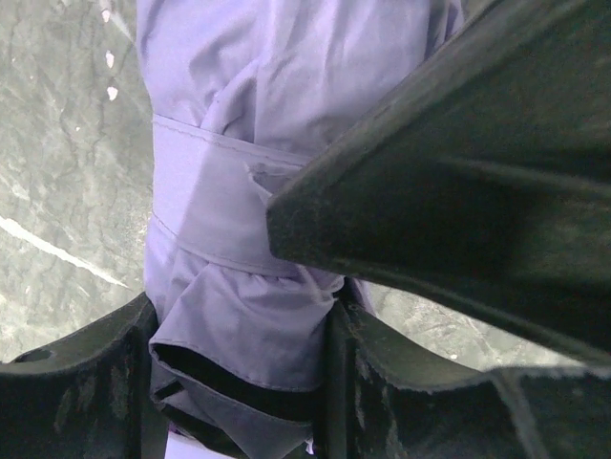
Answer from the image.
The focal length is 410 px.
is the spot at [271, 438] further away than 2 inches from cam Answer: yes
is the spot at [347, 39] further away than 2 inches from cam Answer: yes
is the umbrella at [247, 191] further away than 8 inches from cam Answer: no
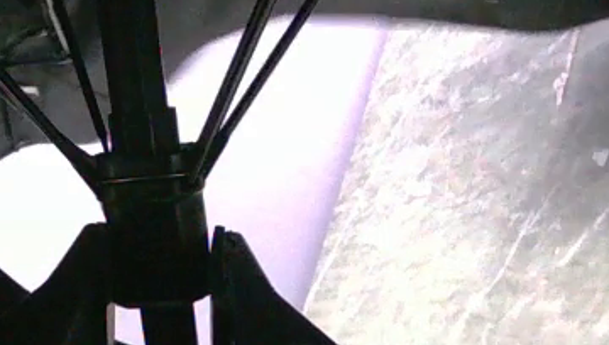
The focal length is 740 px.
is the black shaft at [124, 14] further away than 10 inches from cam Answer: no
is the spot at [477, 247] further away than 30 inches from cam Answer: no
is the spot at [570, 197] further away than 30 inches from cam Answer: no
